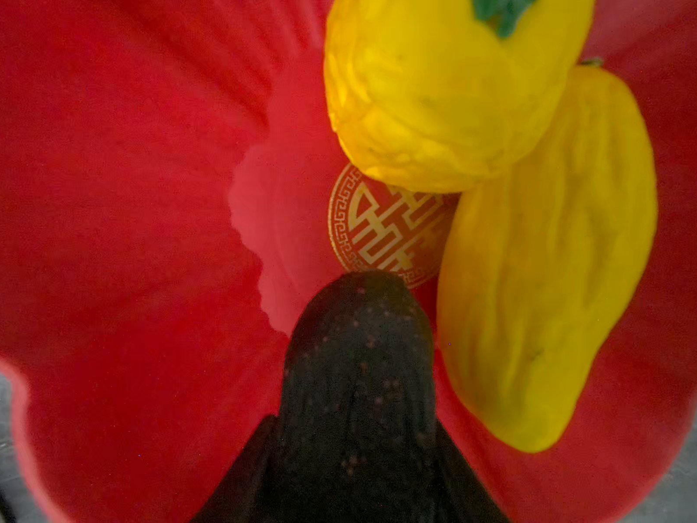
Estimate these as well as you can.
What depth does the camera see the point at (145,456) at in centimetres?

About 9.5 cm

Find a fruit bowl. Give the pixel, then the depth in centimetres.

(108,181), 8.6 cm

